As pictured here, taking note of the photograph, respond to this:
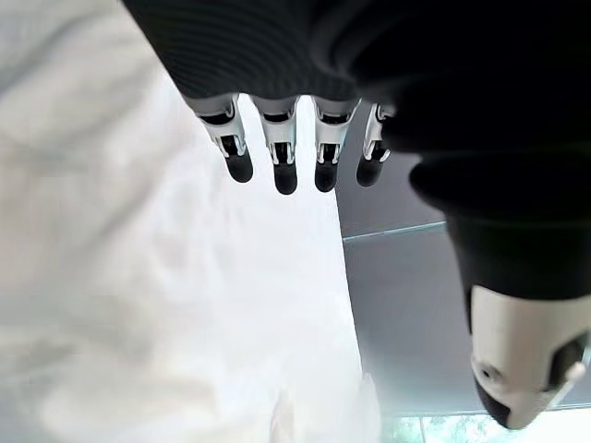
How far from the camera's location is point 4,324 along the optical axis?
4.03 inches

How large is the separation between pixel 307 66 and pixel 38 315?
0.440 ft

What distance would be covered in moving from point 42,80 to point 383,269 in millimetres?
1496

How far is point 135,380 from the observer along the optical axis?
142mm

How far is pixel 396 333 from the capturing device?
4.558 feet

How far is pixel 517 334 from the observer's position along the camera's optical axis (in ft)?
0.209

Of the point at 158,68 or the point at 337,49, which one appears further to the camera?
the point at 158,68

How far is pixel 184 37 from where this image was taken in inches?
2.59

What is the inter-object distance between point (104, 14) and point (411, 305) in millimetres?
1449

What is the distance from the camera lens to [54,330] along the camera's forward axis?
0.118 metres

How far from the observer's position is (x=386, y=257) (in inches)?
59.36

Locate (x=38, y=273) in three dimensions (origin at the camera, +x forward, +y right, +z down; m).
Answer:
(0.115, -0.105, 0.014)

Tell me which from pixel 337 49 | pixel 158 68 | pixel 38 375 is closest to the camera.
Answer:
pixel 337 49

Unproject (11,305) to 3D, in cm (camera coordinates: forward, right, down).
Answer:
(10.6, -10.7, 2.5)

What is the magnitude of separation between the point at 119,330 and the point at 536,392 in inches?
6.28

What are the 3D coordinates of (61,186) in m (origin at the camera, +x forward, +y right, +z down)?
(0.125, -0.104, -0.022)

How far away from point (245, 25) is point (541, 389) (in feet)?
0.348

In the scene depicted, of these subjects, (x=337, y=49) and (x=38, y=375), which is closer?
(x=337, y=49)

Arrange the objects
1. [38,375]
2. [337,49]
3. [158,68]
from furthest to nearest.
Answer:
[158,68] > [38,375] > [337,49]

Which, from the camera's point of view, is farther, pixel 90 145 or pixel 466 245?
pixel 90 145

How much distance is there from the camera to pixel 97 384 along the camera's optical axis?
128 millimetres

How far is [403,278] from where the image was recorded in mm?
1428
